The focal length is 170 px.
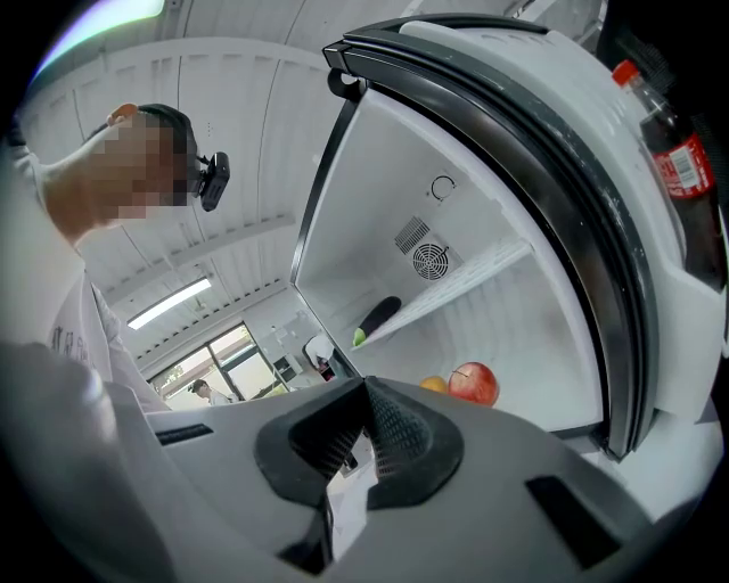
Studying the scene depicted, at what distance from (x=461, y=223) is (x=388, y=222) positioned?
0.151 m

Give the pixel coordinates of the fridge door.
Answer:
(548, 148)

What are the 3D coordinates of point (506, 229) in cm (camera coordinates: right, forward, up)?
(22.2, 21.8, 9.7)

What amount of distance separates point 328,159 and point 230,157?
5.672 ft

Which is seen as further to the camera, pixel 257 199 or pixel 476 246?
pixel 257 199

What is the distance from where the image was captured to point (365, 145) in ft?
0.504

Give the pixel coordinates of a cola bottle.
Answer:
(673, 148)

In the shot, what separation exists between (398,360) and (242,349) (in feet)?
11.923

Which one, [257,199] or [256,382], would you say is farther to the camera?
[256,382]

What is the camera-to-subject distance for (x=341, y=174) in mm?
179

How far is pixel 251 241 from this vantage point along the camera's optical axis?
1.881 meters

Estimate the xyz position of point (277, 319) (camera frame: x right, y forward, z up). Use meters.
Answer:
(-1.705, 3.138, -0.549)

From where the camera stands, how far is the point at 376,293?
0.453 metres

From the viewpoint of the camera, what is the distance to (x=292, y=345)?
9.103ft

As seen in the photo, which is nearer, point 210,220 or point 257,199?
point 210,220

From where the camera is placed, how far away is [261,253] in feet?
7.886

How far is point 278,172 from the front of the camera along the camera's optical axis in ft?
4.945

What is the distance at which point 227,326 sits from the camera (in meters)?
2.822

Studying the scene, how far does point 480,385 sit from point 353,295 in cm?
31.5
